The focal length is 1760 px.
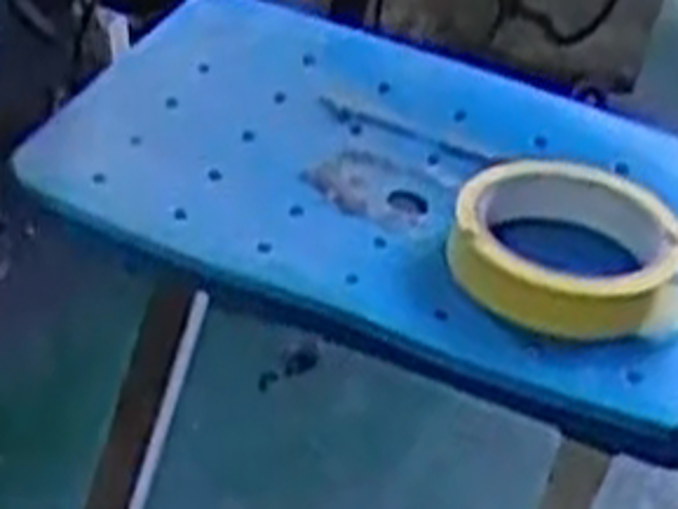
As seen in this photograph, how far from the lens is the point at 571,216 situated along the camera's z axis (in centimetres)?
78.0

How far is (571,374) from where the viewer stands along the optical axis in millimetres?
718

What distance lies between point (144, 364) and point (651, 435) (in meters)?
0.324

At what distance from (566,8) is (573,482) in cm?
146.3

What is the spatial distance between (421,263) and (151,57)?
0.565ft

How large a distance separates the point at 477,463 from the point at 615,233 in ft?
3.370

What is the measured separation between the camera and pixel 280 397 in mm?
1679

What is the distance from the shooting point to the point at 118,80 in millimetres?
802

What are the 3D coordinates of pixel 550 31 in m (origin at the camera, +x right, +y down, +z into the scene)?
(0.267, -0.284, 2.319)

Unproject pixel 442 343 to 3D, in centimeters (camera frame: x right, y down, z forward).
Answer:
(4.1, 3.6, 71.4)

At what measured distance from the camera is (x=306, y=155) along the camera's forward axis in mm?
827

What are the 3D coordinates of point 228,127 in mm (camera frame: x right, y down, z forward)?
(-52, -59, 826)

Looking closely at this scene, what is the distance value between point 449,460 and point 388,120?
96.9 centimetres

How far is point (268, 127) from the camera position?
2.738 feet

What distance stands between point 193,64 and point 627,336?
248 mm

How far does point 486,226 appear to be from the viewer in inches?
30.17

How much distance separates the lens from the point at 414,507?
1707 millimetres

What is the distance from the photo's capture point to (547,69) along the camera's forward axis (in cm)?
237.3
